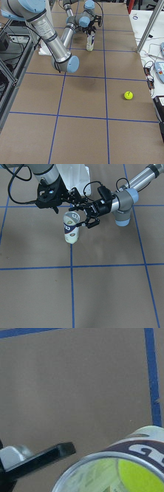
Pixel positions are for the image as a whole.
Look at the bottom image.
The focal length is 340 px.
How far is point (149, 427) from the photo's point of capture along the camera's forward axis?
0.372m

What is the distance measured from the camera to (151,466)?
0.652 ft

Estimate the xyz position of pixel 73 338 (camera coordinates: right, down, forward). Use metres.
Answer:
(-0.010, -0.088, 0.410)

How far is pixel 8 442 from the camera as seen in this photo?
1.460 ft

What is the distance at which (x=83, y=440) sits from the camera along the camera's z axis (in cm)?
41.3

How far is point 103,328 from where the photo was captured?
1.303 ft

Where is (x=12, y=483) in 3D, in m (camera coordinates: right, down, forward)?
(-0.042, 0.045, 0.211)

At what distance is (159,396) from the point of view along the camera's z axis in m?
0.382

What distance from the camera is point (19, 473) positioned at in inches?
8.02

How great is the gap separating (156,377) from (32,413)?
0.522ft

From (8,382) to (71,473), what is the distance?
10.14 inches

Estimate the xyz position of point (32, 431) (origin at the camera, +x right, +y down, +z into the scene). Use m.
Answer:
(-0.063, 0.027, 0.434)

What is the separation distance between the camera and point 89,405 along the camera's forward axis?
0.408m

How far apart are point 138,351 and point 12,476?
23.5cm

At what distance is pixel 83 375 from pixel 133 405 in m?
0.071

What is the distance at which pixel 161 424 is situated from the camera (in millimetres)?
384
